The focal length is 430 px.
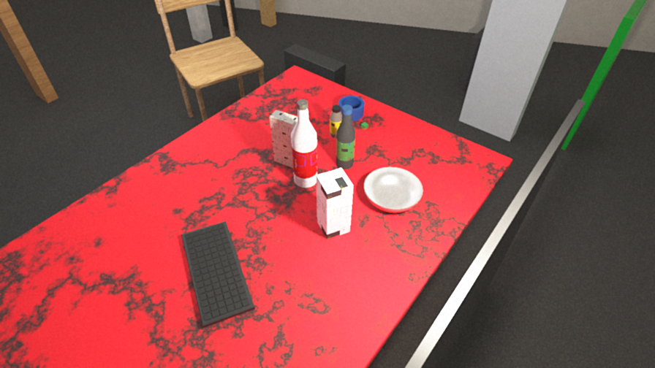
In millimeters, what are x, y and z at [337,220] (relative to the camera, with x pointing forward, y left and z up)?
(1188, -27, -100)

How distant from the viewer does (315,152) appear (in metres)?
1.295

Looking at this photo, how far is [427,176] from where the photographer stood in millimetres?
1415

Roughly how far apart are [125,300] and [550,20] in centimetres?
225.0

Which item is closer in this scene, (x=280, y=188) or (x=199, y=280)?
(x=199, y=280)

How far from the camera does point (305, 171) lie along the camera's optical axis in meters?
1.324

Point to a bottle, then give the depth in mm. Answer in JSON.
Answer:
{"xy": [345, 140], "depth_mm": 1343}

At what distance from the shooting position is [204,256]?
1172mm

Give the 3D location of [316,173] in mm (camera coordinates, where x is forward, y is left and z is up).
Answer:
(1362, 36, 34)

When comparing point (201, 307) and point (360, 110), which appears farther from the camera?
point (360, 110)

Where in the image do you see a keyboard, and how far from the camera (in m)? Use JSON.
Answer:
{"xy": [216, 274], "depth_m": 1.133}

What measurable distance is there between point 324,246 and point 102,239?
637 mm

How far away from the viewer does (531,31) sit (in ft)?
7.364

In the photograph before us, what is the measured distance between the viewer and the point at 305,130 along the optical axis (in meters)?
1.229

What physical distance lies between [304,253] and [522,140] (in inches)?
80.48

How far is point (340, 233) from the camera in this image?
4.059 feet

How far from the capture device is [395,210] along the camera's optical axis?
4.097ft

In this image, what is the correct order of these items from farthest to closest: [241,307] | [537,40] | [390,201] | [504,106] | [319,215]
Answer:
1. [504,106]
2. [537,40]
3. [390,201]
4. [319,215]
5. [241,307]

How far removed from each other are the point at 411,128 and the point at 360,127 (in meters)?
0.189

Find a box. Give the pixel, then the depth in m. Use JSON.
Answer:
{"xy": [334, 202], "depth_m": 1.129}
